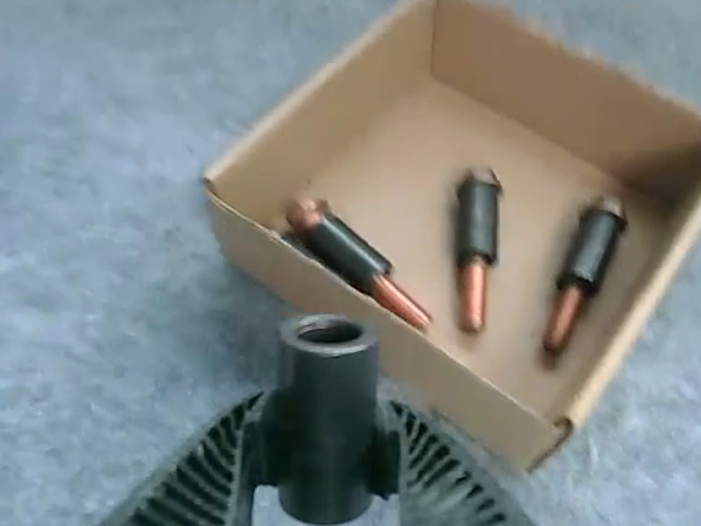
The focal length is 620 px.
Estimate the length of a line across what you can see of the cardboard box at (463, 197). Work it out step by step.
Actual span ≈ 15.3 cm
Opposite edges: (294, 92), (649, 312)
Span in the image = √((649 - 294)² + (312 - 92)²) = 418 px
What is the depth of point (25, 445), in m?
0.221
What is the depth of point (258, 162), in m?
0.241
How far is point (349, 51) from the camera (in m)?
0.259
